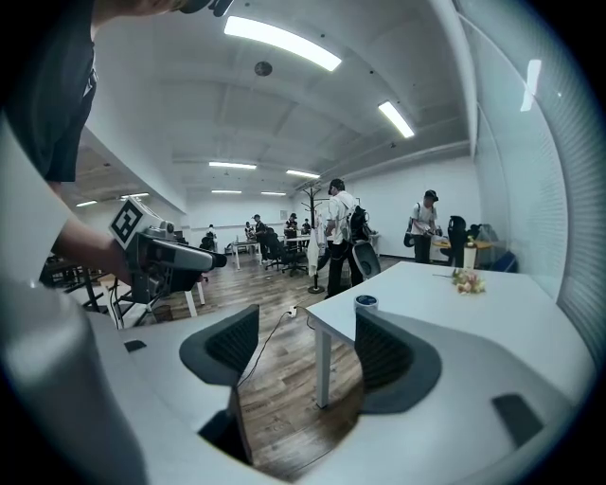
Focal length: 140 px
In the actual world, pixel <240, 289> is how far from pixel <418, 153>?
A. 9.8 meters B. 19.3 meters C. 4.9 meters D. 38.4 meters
C
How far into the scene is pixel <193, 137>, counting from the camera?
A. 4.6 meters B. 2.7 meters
B
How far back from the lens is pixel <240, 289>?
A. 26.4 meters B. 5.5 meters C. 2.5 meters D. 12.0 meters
C
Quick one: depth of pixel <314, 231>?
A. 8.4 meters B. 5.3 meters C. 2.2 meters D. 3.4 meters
C
